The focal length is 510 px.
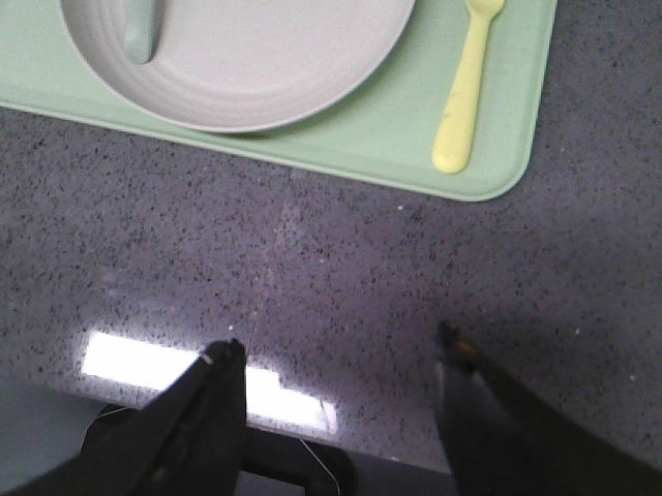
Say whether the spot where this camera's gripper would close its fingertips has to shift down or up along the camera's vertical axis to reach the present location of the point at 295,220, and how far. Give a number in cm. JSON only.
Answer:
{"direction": "up", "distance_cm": 4.2}

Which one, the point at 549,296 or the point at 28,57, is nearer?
the point at 549,296

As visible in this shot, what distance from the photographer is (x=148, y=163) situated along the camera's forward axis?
331 millimetres

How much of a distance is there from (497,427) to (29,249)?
327 millimetres

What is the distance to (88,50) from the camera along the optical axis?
12.42 inches

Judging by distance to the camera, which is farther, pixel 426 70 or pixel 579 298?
pixel 426 70

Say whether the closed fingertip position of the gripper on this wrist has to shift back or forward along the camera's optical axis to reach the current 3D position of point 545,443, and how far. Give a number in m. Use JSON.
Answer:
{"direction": "back", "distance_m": 0.046}

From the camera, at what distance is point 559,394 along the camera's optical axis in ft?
0.956

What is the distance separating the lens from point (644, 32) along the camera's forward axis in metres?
0.329

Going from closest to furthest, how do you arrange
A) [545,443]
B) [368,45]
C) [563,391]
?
[545,443], [563,391], [368,45]

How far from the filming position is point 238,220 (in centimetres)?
32.1

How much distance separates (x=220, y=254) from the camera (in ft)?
1.042

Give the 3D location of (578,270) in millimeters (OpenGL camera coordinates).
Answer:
(149, -20, -304)

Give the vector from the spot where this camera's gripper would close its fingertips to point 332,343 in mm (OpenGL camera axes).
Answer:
(0, -32, -187)

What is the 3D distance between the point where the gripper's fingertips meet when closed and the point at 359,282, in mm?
194

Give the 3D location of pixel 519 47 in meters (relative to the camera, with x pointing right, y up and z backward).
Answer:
(0.123, 0.121, -0.329)

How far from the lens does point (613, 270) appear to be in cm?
30.3

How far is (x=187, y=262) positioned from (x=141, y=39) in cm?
15.1

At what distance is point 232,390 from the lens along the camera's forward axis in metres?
0.103

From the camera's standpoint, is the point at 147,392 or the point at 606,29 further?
the point at 606,29

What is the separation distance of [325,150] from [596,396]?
213mm

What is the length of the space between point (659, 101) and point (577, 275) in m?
0.123

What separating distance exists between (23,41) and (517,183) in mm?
340

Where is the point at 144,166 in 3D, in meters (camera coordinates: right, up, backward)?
(-0.119, 0.045, -0.331)

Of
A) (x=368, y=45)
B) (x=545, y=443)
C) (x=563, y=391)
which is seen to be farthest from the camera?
(x=368, y=45)

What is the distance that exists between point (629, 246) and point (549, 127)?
0.086 m

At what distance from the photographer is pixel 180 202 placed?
1.067 feet
